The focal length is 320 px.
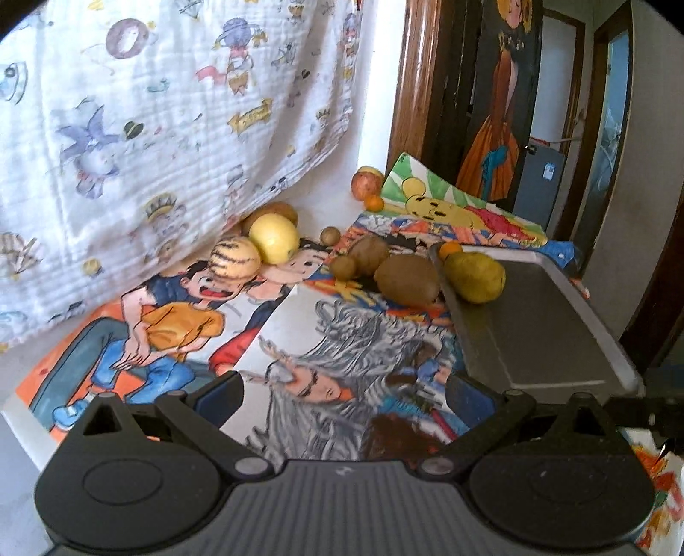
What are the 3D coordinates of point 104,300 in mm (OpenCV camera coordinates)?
(-205, 3, 213)

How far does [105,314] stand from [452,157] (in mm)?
943

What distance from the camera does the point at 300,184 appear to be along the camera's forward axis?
50.3 cm

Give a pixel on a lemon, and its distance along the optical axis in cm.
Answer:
(274, 238), 33.1 cm

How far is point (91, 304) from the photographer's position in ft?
0.65

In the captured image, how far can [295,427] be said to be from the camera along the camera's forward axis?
0.595 ft

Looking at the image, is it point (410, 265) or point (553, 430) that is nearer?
point (553, 430)

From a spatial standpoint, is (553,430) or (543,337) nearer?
(553,430)

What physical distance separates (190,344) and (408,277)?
20.5 centimetres

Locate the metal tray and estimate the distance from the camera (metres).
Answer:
(539, 325), 0.301 metres

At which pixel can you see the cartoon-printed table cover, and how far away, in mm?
[180,325], 247 mm

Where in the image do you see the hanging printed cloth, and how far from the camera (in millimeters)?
(150, 128), 189 millimeters

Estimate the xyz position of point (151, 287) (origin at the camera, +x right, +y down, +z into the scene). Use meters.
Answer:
(-0.191, -0.009, 0.271)

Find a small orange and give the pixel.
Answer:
(451,248)

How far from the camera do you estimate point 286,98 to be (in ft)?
1.07

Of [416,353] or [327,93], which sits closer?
[416,353]

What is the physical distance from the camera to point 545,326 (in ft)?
0.98

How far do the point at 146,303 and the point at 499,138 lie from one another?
125.6 centimetres

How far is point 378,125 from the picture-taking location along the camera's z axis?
0.64m

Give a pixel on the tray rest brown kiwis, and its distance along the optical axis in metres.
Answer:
(406, 280), 0.299 metres

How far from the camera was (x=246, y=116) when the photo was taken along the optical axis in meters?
0.28

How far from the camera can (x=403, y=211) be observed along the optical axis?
1.924ft

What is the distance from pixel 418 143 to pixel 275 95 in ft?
1.36
